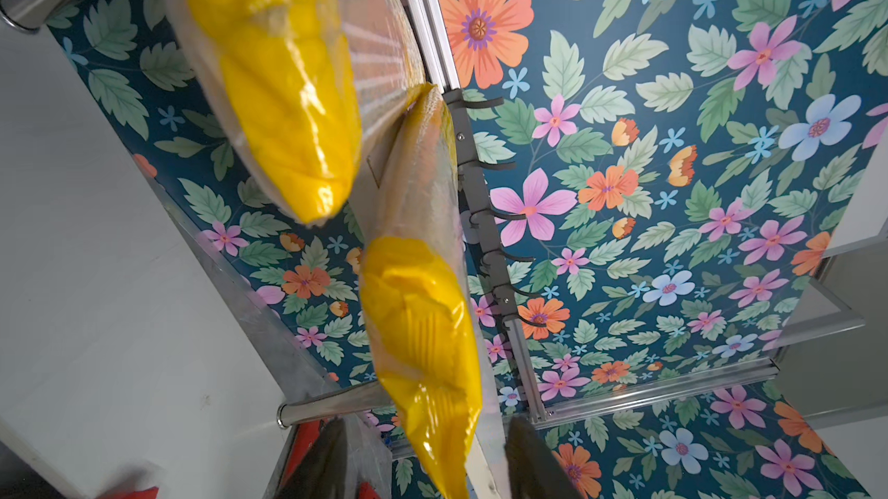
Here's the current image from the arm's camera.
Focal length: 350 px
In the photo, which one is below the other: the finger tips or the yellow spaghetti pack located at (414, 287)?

the finger tips

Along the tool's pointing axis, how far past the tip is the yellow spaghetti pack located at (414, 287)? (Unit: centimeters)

approximately 1.0 centimeters

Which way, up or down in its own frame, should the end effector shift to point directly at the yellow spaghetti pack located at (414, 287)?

up

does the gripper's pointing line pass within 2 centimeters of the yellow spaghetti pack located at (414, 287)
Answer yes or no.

no

